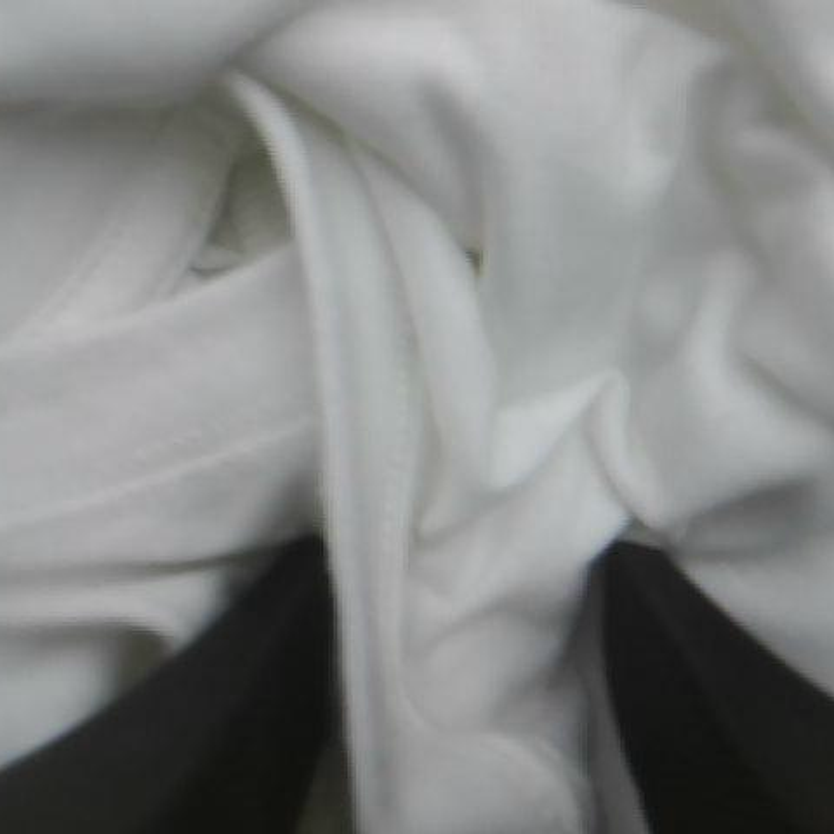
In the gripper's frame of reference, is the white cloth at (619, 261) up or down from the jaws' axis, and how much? up: 0.046 m
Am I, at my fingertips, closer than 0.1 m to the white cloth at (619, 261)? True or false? true
